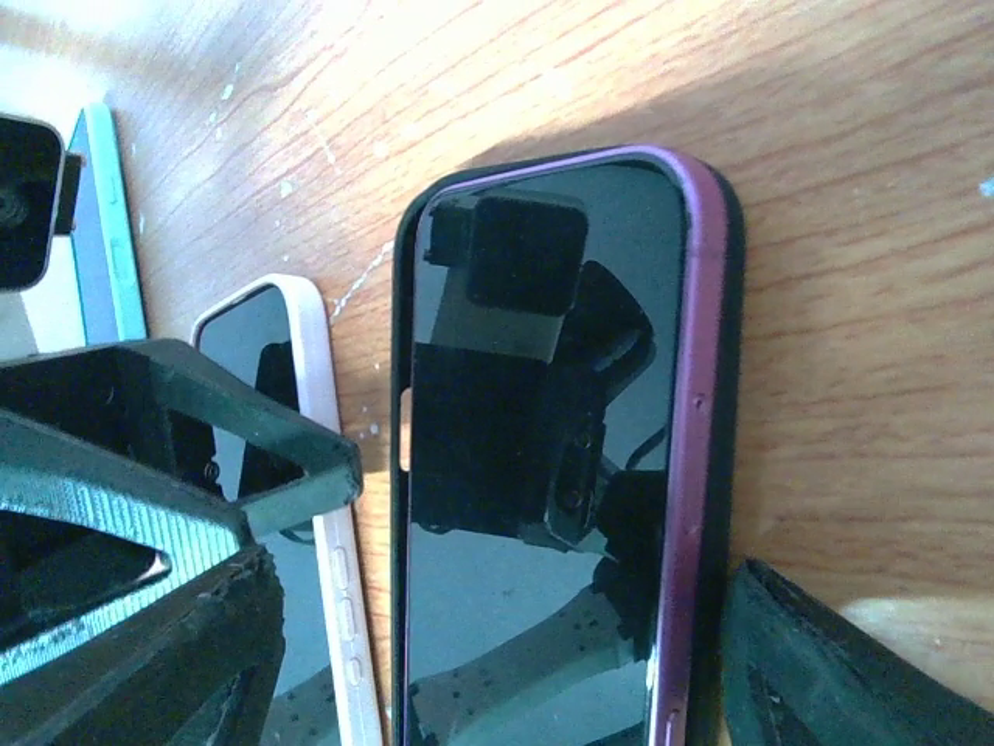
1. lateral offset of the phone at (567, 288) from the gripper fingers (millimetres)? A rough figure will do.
right 10
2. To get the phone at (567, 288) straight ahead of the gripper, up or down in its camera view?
up
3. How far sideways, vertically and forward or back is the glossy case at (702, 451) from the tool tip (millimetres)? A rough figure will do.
right 29, then up 21, then forward 5
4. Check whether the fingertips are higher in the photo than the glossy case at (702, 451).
no
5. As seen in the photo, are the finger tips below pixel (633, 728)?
no
